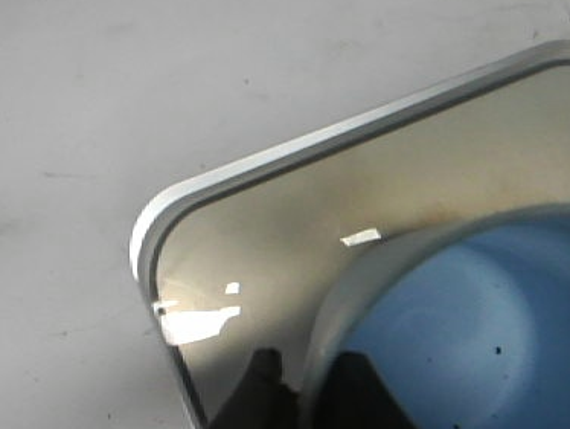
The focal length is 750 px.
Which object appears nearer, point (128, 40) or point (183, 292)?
point (183, 292)

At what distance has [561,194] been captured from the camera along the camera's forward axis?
0.19 m

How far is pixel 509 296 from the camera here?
18.6 centimetres

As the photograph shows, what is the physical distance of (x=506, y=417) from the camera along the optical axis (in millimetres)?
183

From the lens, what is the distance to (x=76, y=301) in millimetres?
223

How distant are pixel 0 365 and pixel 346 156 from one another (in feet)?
0.39

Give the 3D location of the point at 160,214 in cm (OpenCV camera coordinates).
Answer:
(-3.1, 0.0, 18.7)

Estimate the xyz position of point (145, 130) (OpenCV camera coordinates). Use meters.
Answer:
(-0.042, -0.025, 0.227)

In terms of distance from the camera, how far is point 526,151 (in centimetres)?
18.8

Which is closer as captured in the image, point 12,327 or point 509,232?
point 509,232

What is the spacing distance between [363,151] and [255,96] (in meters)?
0.05

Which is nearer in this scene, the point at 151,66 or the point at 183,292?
the point at 183,292

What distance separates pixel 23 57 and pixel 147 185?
0.174 feet

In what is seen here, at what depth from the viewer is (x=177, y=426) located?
0.22m

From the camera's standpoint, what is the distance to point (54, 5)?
0.756ft

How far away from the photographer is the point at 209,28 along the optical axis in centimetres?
22.9

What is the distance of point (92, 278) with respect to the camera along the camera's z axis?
224 millimetres

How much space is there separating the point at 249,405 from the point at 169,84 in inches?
5.62

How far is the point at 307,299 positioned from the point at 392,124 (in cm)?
4.9

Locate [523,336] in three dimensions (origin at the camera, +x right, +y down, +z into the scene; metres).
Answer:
(0.060, 0.031, 0.185)

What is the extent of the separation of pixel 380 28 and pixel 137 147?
0.268 feet
